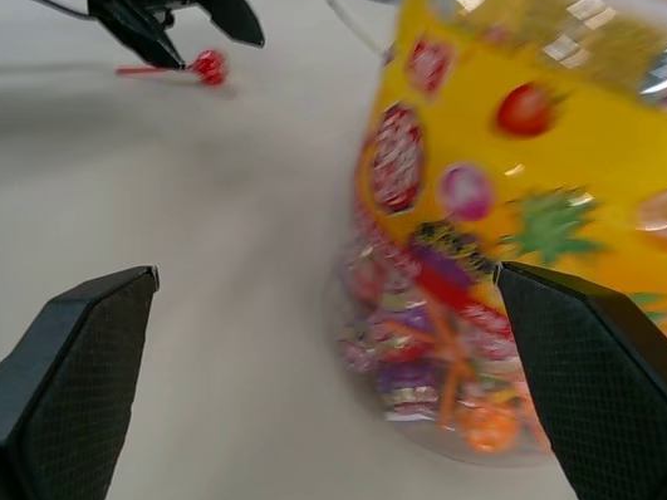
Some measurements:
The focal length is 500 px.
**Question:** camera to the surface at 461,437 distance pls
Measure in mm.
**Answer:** 203 millimeters from the camera.

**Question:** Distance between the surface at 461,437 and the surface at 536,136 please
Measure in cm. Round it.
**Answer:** The distance is about 13 centimeters.

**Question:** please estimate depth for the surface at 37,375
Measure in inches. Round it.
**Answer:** Roughly 2 inches from the viewpoint.

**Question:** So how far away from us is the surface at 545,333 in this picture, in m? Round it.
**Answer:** Its depth is about 0.09 meters.

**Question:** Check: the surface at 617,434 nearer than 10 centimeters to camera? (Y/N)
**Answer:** Y

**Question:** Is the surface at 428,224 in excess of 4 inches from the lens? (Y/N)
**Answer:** Y

